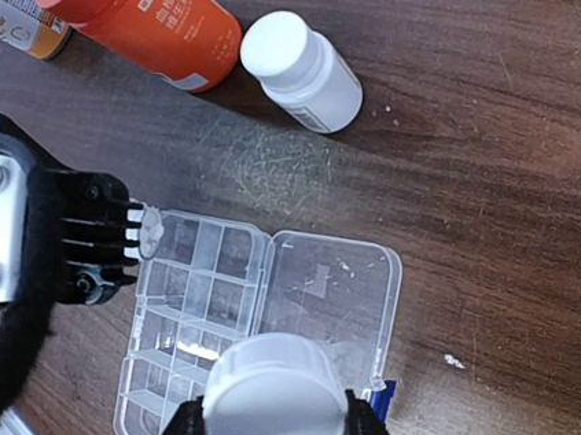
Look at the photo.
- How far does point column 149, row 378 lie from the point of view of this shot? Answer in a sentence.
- The camera is separated from point column 149, row 378 by 238 mm.
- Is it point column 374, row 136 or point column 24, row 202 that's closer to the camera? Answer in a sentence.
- Between point column 374, row 136 and point column 24, row 202, the one closer to the camera is point column 24, row 202.
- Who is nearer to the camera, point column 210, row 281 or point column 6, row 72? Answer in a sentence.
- From the camera's viewpoint, the closer of point column 210, row 281 and point column 6, row 72 is point column 210, row 281.
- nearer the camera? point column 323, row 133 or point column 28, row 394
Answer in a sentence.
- In the comparison between point column 323, row 133 and point column 28, row 394, the closer to the camera is point column 323, row 133.
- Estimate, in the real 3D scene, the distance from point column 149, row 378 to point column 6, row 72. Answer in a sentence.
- Going straight from point column 149, row 378 to point column 6, row 72 covers 343 mm.
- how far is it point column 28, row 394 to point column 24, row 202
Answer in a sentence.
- Point column 28, row 394 and point column 24, row 202 sit about 267 mm from each other.
